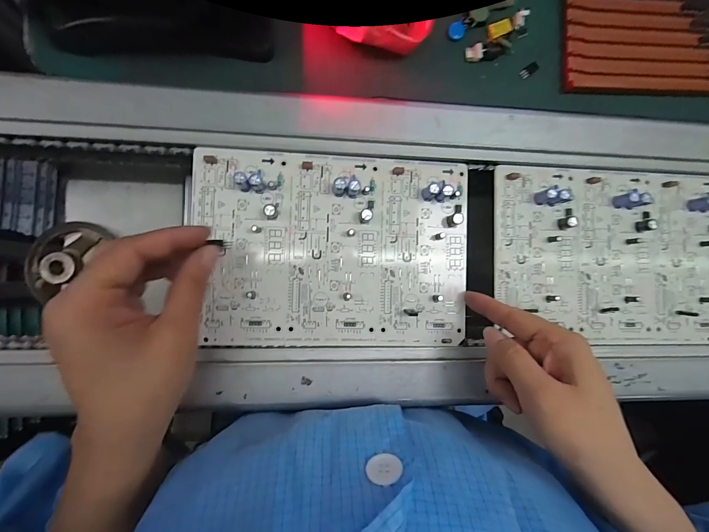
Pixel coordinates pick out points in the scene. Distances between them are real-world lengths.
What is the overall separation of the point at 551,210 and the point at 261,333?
0.273 m

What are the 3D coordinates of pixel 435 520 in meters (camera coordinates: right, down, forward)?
(0.040, 0.126, 0.169)

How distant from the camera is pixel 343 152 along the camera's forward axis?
0.289m

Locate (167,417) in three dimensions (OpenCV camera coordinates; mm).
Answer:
(-105, 85, 191)

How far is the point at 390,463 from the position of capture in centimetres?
19.3

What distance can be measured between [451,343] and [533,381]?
8.8 centimetres

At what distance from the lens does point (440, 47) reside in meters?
0.292

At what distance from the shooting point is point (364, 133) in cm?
29.3

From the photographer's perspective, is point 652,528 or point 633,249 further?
point 633,249

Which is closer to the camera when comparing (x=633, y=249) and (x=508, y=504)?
(x=508, y=504)

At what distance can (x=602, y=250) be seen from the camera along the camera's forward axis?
310 mm

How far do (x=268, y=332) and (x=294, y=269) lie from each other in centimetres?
5.5

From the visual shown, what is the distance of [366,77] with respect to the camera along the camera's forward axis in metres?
0.288

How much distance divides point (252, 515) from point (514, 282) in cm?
25.7

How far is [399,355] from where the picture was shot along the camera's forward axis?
0.282m

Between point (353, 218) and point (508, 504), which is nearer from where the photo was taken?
point (508, 504)

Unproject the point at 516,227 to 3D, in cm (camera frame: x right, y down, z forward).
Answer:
(14.3, -3.4, 30.2)

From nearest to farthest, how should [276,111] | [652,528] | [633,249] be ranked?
[652,528]
[276,111]
[633,249]

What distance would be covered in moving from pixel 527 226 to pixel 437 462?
0.687ft

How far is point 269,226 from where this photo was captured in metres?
0.280

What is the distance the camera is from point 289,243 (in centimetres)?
28.1

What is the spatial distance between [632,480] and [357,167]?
27.9 cm

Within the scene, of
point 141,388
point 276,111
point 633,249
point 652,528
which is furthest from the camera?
point 633,249
